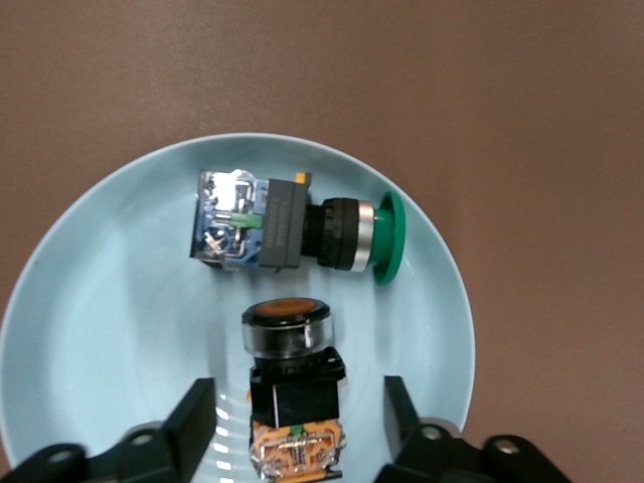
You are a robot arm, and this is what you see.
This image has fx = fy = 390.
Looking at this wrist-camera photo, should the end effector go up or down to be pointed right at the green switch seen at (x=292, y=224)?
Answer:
Up.
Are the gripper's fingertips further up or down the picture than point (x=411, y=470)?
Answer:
Up.
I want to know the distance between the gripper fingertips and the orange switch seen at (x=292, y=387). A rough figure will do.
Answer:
Approximately 1 in.
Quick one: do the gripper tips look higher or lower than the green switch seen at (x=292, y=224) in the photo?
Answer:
Lower.
